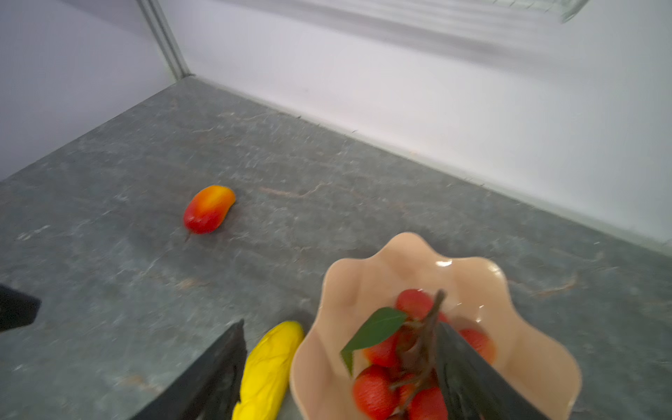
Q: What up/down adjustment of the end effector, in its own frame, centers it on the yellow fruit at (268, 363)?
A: Move the gripper 0.142 m down.
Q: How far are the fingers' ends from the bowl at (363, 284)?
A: Distance is 0.190 m.
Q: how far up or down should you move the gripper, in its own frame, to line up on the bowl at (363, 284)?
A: It's 0.117 m down in the gripper's frame.
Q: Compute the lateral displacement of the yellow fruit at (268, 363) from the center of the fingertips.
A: About 0.065 m to the left.
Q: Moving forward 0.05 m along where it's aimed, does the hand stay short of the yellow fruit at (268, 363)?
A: Yes
